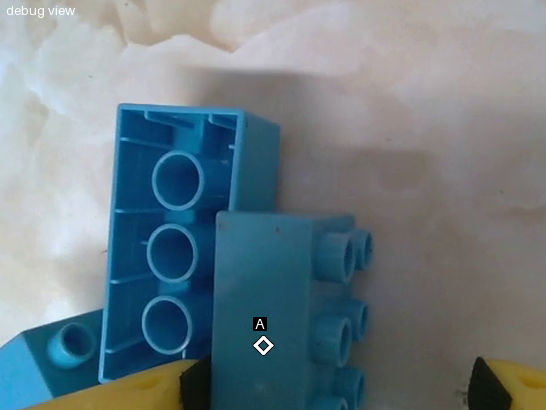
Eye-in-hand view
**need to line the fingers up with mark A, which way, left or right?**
Mark A? left.

